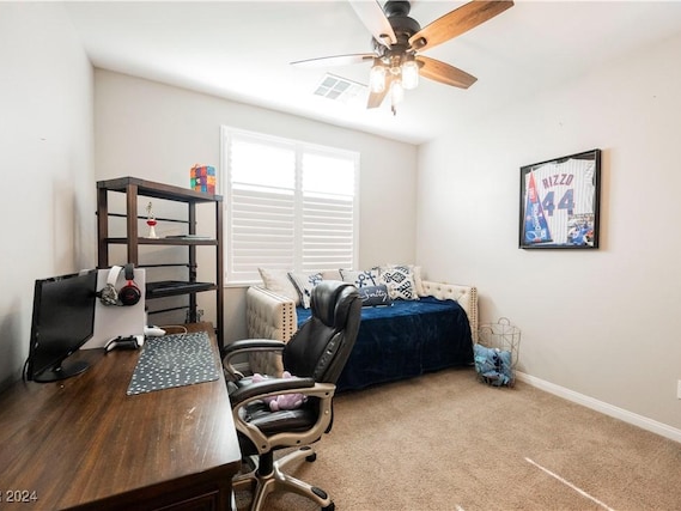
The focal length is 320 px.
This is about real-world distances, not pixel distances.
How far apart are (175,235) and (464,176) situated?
2.99 m

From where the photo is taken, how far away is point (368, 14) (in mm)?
1517

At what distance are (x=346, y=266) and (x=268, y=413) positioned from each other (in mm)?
2414

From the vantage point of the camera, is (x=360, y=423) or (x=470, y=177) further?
(x=470, y=177)

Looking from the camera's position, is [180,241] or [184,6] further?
[180,241]

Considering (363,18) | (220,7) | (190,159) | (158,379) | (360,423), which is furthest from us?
(190,159)

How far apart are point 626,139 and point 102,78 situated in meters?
3.96

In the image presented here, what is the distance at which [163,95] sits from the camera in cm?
279

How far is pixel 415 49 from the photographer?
1.79 m

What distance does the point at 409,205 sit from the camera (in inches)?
163

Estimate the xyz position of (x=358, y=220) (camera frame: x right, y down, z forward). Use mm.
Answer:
(226, -411, 3773)

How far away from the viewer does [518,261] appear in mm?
2901

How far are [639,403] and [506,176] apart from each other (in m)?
2.06

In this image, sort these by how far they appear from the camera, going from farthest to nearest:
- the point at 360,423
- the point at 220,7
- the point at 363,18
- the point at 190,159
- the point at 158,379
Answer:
the point at 190,159 > the point at 360,423 > the point at 220,7 > the point at 363,18 > the point at 158,379

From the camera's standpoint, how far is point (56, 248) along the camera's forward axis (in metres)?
1.68

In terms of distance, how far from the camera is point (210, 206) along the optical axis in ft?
9.76

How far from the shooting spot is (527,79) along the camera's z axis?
99.0 inches

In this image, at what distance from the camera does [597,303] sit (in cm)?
233

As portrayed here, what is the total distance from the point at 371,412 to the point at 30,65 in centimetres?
268

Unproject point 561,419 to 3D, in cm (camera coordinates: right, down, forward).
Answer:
(159, 117, 221)

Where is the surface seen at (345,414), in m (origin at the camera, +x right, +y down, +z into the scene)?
(0.04, 1.17, 2.33)

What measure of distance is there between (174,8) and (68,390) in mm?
2039

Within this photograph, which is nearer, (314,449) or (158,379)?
(158,379)
